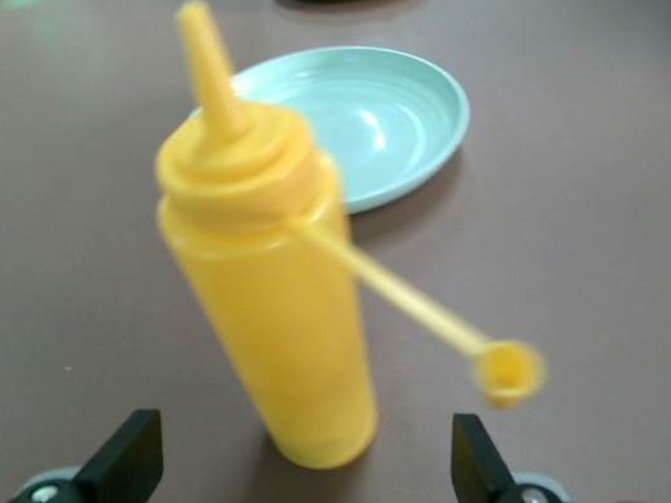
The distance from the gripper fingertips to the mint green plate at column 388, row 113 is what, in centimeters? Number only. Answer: 27.0
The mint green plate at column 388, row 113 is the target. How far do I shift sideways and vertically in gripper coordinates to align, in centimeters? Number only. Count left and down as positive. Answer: (-4.6, -13.3)
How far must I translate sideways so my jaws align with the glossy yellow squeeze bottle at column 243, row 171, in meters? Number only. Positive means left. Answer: 0.011
